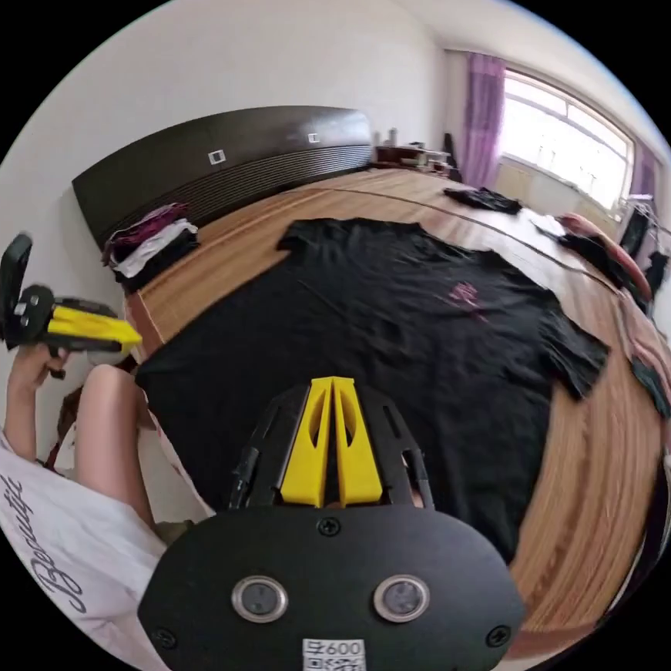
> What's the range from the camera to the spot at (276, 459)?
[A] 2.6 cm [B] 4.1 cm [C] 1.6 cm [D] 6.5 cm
D
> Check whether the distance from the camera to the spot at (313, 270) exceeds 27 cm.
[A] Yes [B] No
A
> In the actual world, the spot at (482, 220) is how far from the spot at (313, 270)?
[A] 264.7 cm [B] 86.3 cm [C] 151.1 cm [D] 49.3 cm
B
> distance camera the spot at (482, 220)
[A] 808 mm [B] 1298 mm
A
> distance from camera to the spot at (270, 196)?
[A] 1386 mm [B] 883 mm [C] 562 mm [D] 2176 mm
A
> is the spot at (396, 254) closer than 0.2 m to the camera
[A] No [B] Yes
A
